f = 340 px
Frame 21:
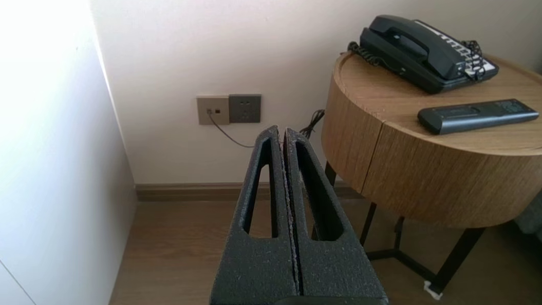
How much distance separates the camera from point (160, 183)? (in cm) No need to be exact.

109 cm

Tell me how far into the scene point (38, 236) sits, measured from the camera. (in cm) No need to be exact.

56 cm

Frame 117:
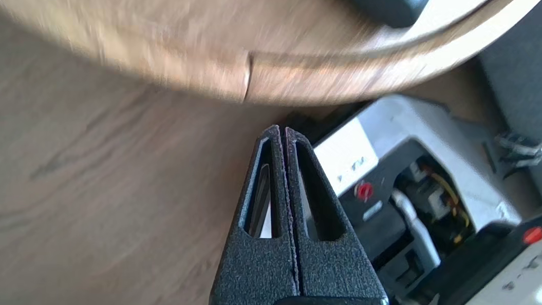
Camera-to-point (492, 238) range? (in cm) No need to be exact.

42 cm

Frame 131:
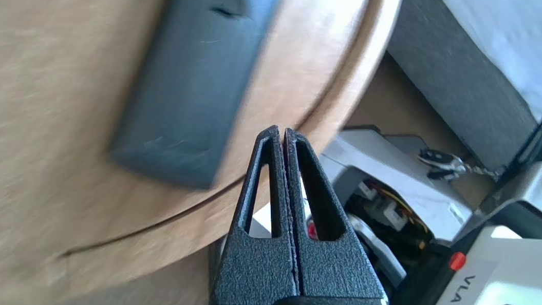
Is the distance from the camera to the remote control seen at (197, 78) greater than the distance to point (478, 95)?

nope

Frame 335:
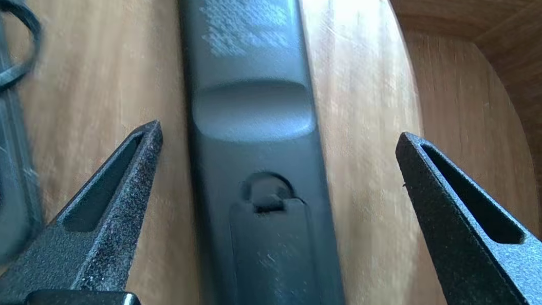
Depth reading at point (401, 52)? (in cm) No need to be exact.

15 cm

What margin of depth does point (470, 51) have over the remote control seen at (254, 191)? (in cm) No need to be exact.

18 cm

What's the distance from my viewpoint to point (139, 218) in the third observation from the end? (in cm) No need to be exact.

74 cm

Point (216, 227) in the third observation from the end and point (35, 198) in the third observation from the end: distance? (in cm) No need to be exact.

39 cm

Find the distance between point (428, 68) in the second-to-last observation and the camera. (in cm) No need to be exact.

81 cm

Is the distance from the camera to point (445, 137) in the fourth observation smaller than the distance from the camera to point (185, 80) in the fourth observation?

nope

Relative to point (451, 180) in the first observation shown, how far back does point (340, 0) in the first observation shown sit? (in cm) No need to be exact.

26 cm

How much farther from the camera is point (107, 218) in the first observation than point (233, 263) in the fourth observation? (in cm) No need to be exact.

76 cm

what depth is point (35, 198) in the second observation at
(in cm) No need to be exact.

65 cm

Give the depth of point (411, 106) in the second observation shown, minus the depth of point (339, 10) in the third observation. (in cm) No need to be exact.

42 cm

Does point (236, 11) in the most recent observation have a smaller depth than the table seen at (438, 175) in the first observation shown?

yep

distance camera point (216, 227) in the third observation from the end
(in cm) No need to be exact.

83 cm

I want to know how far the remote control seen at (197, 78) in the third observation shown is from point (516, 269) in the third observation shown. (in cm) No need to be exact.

32 cm

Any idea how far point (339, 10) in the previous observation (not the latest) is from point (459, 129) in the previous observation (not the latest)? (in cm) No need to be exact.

90 cm

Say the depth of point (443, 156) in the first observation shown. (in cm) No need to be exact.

48 cm

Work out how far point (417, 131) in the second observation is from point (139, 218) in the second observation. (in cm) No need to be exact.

60 cm

